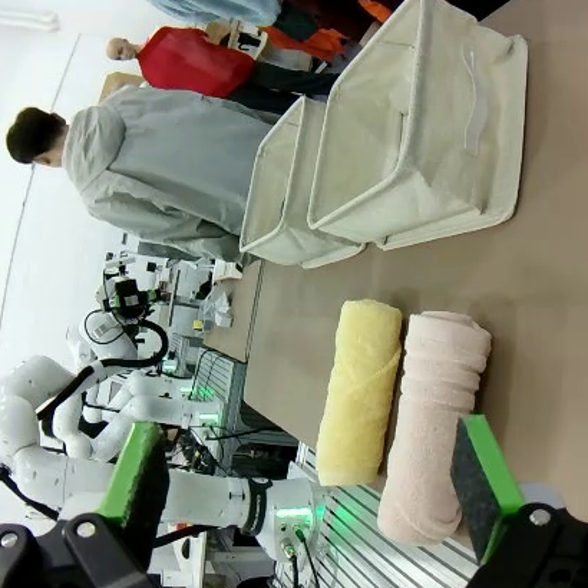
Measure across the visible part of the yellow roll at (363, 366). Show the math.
Physical span ≈ 22.0 cm
Opposite edges: (344, 485), (375, 301)
Span in the image = √((375 − 344)² + (485 − 301)²) = 187 px
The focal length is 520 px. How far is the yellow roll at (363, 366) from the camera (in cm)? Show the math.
Depth = focal length × physical span ÷ span in the image = 520 × 22.0 ÷ 187 = 61.2 cm
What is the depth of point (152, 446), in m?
0.12
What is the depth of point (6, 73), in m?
4.17
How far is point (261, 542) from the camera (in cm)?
107.2
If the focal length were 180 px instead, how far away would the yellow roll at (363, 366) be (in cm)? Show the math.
Depth = focal length × physical span ÷ span in the image = 180 × 22.0 ÷ 187 = 21.2 cm
